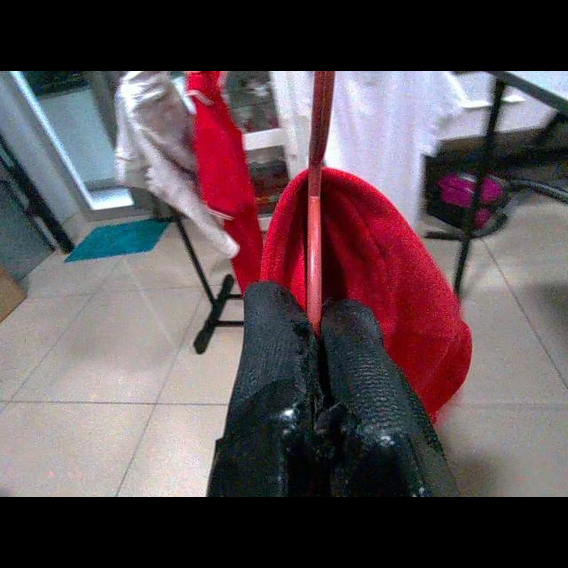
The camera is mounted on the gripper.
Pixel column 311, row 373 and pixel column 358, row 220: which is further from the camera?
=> Pixel column 358, row 220, it's more distant.
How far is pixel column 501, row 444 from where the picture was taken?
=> Maybe 0.805 m.
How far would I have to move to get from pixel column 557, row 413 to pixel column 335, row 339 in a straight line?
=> roughly 1.022 m
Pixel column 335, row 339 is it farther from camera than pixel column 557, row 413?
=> no
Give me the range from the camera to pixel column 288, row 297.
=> Depth: 0.089 m.
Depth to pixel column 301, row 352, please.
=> It's roughly 0.066 m from the lens.
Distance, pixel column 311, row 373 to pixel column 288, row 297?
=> They're about 0.028 m apart.
